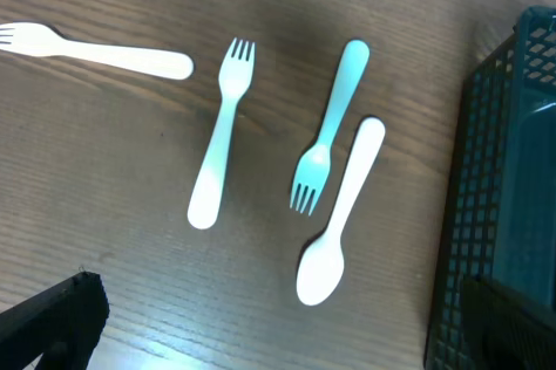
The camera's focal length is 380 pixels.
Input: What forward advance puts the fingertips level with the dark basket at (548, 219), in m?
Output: That'd be 0.201 m.
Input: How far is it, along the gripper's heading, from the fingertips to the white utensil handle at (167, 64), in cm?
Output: Estimated 24.0 cm.
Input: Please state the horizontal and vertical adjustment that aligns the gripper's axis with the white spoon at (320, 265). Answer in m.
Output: Move the gripper 0.033 m right and 0.130 m down.
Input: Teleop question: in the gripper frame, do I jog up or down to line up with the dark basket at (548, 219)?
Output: In the end effector's frame, the vertical direction toward the dark basket at (548, 219) is down.
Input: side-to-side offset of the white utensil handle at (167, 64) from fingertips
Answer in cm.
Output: Estimate: 9.0 cm left.
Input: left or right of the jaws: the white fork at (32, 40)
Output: I'm going with left.
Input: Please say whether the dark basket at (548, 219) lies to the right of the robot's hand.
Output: Yes.
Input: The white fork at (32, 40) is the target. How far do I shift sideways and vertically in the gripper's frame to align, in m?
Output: To center the white fork at (32, 40) on the tool axis, the gripper moves 0.194 m left and 0.026 m up.
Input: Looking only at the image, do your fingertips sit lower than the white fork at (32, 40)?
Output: Yes.
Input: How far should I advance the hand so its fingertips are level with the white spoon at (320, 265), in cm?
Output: I'd say 15.7 cm.
